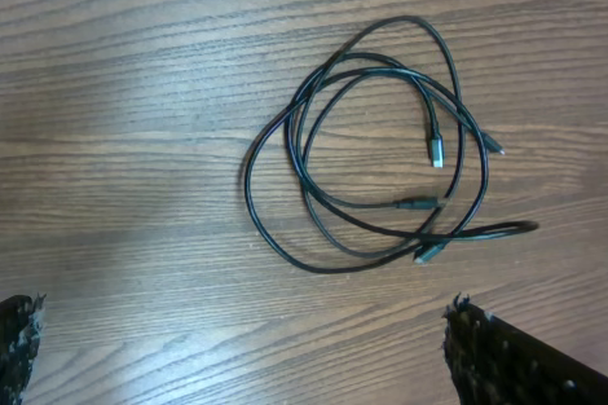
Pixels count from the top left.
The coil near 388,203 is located 30.8 centimeters from the end effector's fingertips.
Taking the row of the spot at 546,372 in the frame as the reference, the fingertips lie above it.
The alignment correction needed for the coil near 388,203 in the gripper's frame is 12.7 centimeters right and 11.8 centimeters down.
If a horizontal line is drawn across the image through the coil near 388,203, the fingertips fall below it.
